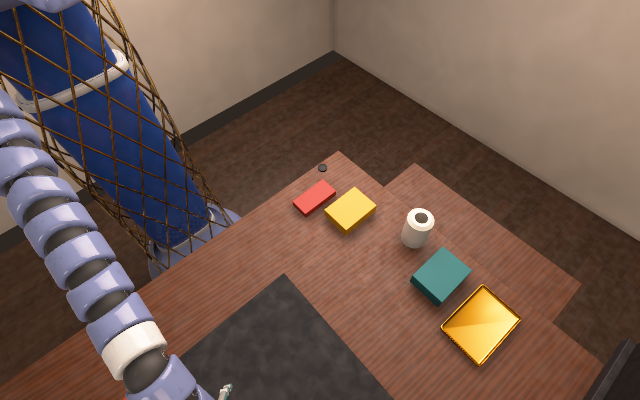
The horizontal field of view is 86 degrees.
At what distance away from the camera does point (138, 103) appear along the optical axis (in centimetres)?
114.7

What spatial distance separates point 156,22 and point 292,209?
1.519 m

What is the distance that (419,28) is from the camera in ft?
7.582

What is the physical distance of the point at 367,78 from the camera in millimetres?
2905

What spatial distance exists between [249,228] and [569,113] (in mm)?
1842

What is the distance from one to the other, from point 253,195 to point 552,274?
1.673m

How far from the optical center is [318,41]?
9.711 ft

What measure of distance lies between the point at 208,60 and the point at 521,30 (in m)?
1.932

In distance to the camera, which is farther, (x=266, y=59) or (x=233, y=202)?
(x=266, y=59)

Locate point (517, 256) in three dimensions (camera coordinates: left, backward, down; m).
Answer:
(-0.726, -1.257, 0.208)

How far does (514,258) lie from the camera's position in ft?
4.113

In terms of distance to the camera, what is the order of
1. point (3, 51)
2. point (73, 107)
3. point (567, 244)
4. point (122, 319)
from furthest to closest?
point (567, 244) > point (73, 107) > point (3, 51) > point (122, 319)

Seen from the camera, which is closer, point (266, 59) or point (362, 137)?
point (362, 137)

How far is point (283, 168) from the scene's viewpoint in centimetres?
238.7

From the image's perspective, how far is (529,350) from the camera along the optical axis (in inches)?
40.76

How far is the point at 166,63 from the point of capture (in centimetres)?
219.1

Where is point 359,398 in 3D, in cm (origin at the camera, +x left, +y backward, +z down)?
(-11.3, -97.5, 56.6)

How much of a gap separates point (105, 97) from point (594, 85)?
7.137 ft

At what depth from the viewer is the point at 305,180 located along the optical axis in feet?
4.661

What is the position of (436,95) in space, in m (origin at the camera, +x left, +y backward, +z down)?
(-0.861, -2.528, -0.772)

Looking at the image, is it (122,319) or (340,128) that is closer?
(122,319)

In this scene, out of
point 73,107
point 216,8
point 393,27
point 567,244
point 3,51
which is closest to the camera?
point 3,51

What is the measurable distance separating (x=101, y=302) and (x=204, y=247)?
2.118ft
